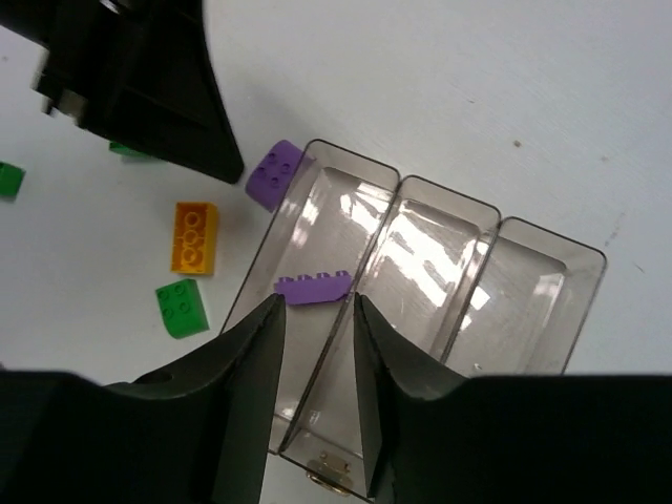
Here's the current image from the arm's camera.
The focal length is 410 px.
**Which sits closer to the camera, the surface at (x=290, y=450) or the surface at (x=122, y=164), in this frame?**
The surface at (x=290, y=450)

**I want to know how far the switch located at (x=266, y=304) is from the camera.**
This photo doesn't show any switch.

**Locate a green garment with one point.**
I can't see the green garment here.

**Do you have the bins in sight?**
Yes

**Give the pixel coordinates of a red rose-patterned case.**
I don't see the red rose-patterned case anywhere in the frame.

